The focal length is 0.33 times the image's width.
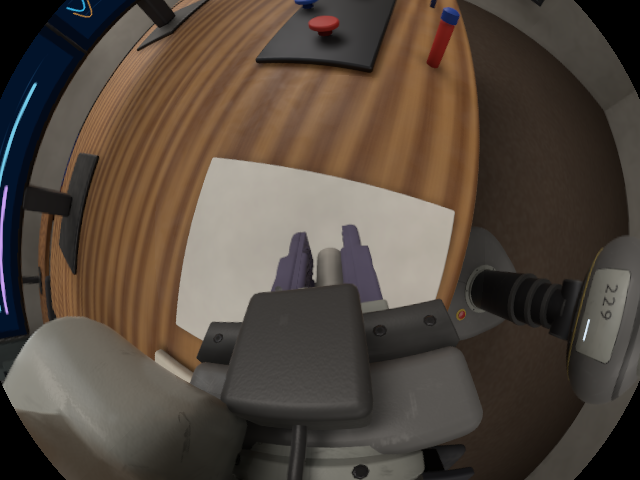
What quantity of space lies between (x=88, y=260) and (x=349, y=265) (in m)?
0.65

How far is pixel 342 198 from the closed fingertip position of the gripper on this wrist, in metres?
0.08

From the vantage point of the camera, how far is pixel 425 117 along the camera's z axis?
0.737ft

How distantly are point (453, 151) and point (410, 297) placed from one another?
0.19 metres

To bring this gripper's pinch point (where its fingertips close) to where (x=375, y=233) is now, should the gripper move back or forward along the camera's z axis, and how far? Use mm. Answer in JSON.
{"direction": "forward", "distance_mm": 59}

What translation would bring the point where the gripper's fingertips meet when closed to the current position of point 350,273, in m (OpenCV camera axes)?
(0.010, 0.014, -0.053)

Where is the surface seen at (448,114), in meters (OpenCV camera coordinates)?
(0.181, -0.176, 0.221)

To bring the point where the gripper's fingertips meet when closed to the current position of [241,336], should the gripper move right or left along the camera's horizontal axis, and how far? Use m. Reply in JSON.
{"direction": "left", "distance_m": 0.024}

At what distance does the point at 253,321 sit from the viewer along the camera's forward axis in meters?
0.05

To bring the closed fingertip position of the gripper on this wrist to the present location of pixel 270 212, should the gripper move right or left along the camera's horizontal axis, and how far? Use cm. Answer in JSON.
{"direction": "left", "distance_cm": 6.1}

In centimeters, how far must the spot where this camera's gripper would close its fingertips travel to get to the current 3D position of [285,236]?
8.3

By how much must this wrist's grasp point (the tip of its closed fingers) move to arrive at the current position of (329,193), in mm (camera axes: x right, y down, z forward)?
(5, -54, 68)

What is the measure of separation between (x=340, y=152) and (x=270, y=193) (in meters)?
0.10

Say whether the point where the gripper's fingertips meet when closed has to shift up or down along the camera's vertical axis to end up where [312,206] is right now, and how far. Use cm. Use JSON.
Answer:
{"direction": "up", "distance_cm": 4.0}

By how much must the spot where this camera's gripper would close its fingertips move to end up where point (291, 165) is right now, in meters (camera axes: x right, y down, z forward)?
(-0.040, -0.093, 0.084)

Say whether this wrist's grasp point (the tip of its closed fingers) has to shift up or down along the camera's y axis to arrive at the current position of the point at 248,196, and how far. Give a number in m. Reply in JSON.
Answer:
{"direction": "up", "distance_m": 0.055}

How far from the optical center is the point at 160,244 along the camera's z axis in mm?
263

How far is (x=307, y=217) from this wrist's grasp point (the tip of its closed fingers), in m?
0.08

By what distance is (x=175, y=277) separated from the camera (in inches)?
10.05

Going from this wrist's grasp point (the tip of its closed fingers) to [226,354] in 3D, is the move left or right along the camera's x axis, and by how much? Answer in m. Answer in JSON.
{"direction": "left", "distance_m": 0.039}
